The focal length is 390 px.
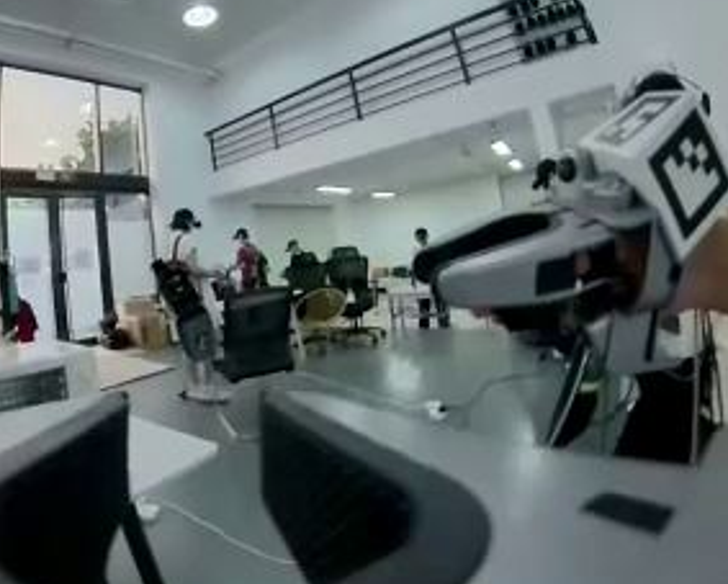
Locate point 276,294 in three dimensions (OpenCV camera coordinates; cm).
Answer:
(-54.9, 2.6, 250.4)

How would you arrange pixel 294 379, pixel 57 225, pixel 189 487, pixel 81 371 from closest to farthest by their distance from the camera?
pixel 81 371, pixel 189 487, pixel 294 379, pixel 57 225

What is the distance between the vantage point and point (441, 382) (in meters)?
3.43

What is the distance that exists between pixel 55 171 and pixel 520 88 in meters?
6.24

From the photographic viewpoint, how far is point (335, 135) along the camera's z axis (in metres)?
5.38

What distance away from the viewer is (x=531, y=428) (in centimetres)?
245.5

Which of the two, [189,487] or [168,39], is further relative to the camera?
[168,39]

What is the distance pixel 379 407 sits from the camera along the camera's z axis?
9.634 feet

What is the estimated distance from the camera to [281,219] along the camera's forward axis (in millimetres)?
7494

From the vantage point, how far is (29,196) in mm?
3757

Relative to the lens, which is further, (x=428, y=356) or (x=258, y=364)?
(x=428, y=356)

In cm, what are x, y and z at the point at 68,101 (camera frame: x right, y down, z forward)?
(-429.6, -283.6, 415.9)

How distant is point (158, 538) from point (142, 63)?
6.76m

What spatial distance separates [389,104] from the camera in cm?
501.0

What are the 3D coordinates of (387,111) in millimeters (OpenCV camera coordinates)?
(426, -2357, 5041)

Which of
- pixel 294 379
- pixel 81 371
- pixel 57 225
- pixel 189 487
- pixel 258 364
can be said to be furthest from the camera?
pixel 57 225

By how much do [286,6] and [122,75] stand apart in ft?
10.04

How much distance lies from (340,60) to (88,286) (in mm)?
5102

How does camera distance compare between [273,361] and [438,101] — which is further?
[438,101]

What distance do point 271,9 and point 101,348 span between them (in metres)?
6.08

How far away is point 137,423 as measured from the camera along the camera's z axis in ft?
3.28

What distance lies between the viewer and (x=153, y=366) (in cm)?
396.4

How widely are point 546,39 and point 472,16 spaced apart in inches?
37.18
